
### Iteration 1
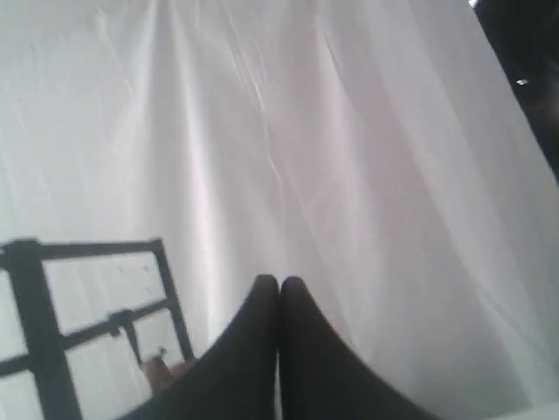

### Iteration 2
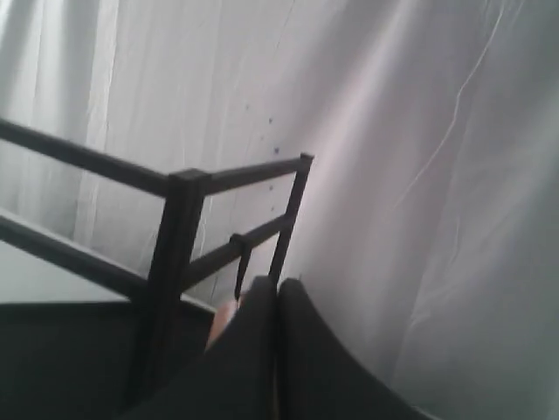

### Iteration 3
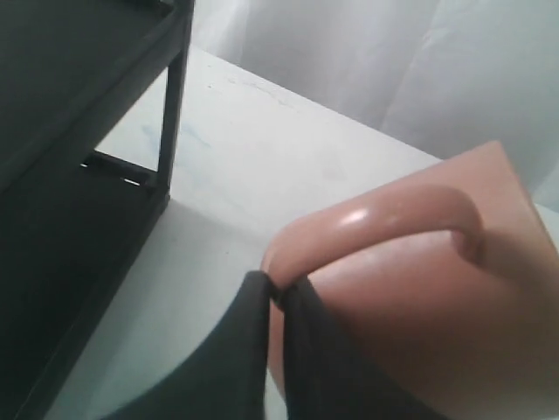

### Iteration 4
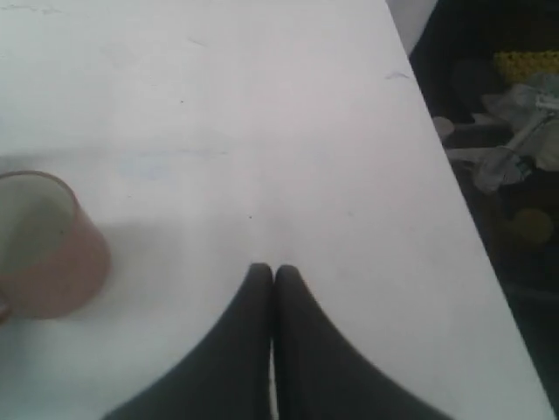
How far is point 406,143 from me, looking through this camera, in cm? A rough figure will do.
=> 50 centimetres
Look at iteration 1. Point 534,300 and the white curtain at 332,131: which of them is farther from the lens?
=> The white curtain at 332,131
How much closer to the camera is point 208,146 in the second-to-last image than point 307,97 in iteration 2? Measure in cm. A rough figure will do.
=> 20 centimetres
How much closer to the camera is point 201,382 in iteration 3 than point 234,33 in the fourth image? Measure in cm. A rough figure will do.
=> 52 centimetres
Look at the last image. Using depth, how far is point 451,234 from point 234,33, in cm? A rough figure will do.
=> 38 centimetres
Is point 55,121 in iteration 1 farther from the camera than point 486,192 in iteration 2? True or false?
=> True
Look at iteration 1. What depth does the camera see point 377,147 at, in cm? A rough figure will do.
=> 65 centimetres
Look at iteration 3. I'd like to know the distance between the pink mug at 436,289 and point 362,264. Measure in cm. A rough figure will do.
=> 2 centimetres
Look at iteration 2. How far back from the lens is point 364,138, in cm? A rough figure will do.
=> 64 centimetres
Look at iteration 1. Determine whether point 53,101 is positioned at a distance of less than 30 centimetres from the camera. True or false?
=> False
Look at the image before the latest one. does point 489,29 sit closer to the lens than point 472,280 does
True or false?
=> False
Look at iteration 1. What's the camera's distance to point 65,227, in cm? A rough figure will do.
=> 77 centimetres
